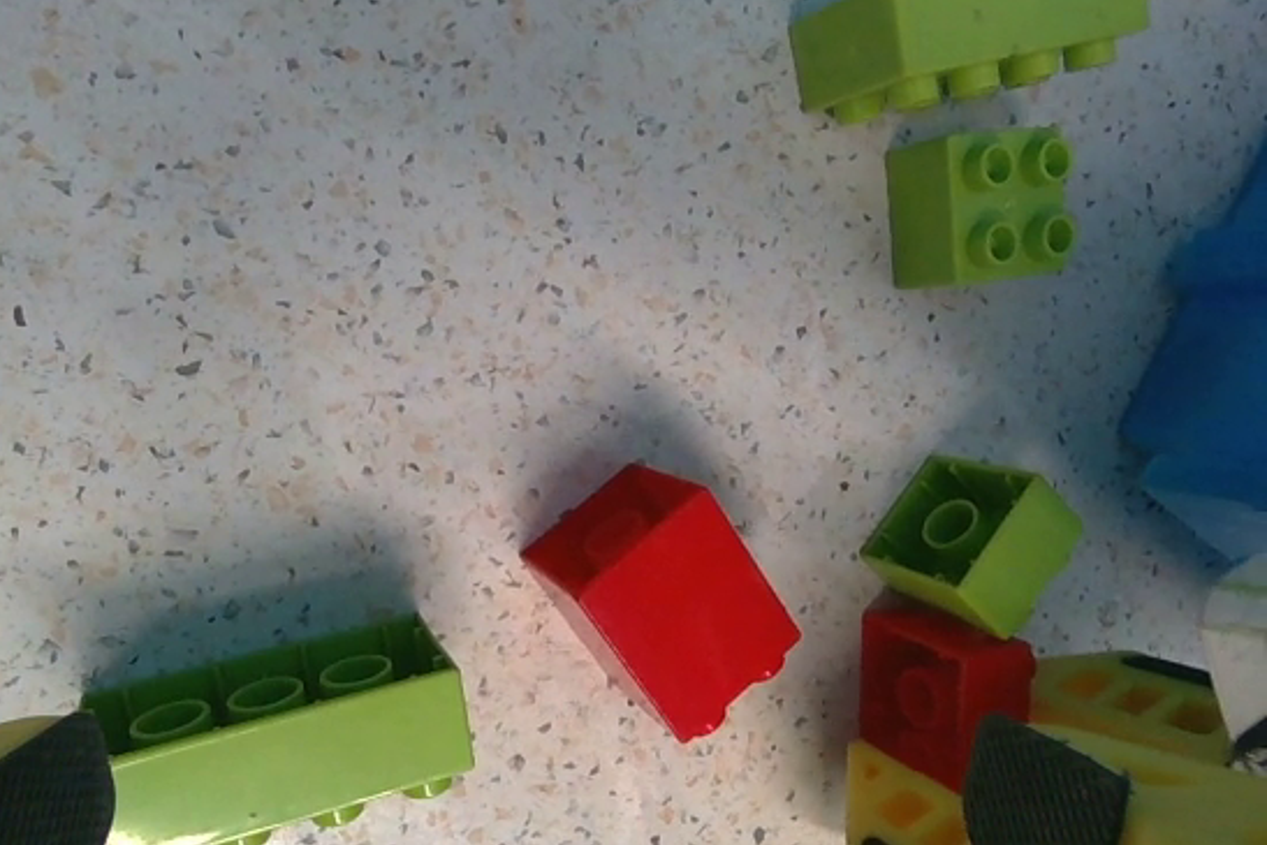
Looking at this image, is the yellow-green lego near (980, 216) too wide for a gripper whose fingers open to 0.67 inches? Return a boolean.
Answer: True
With the yellow-green lego near (980, 216) as the fixed target, is the green brick near (955, 31) moved down or up in the image?
Answer: Down.
